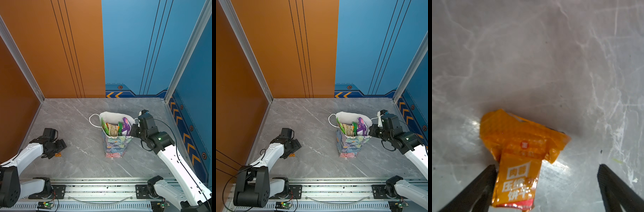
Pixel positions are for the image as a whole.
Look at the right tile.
Query: Relative to the gripper, how far over to the left or right is the orange packet seen at (517, 165)? I need it in m. Use signs: + is right.
Result: -0.020
Query: In the gripper's frame of reference, is the orange packet seen at (517, 165) up or down from the jaws' axis, and how much? I need it in m. Use signs: + is up.
Result: +0.014
